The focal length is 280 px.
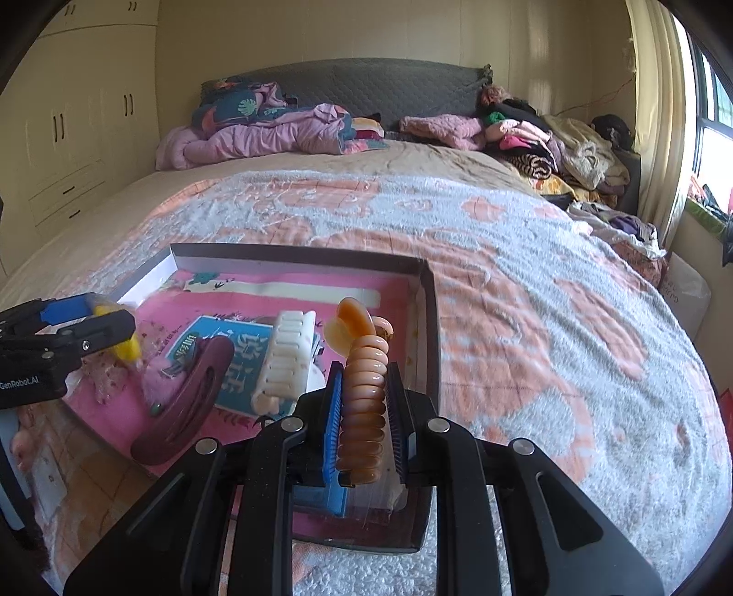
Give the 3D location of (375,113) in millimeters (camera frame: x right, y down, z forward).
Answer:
(77, -1229, 1556)

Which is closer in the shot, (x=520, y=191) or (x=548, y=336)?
(x=548, y=336)

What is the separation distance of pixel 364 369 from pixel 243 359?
0.407 ft

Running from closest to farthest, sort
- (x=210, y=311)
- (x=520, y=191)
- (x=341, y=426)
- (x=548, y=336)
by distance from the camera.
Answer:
(x=341, y=426)
(x=548, y=336)
(x=210, y=311)
(x=520, y=191)

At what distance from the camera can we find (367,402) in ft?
0.330

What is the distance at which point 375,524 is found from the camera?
95mm

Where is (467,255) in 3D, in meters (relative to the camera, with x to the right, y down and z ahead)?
(0.129, -0.057, 0.332)

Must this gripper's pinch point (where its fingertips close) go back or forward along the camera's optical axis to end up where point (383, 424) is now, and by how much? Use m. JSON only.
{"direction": "back", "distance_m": 0.031}

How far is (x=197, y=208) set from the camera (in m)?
0.494

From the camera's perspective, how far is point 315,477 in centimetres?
6.2

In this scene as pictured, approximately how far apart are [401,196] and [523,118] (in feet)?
4.262

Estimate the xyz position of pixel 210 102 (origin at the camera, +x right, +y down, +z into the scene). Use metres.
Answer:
(-0.825, -1.068, 1.063)

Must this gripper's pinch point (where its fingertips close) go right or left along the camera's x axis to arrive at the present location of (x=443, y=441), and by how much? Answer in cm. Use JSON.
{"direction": "right", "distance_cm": 2.0}

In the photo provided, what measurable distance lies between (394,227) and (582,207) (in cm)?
124.3

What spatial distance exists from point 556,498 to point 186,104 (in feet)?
9.722

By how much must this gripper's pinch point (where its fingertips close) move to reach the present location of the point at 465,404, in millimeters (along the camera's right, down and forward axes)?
(65, 31, 37)

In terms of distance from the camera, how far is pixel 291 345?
6.25 inches

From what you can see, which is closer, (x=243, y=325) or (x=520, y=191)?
(x=243, y=325)

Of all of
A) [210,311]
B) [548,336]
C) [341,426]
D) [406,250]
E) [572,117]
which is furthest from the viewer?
[572,117]

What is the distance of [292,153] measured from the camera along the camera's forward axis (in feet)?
3.514

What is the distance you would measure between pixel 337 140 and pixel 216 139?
0.627 metres

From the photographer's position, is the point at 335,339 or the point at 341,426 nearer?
the point at 341,426

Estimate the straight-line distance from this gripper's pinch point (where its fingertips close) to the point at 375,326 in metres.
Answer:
0.025

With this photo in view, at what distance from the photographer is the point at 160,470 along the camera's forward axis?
11.0 cm

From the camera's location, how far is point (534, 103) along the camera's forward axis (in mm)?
1456

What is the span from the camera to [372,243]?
13.88 inches

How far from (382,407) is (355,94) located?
6.538 ft
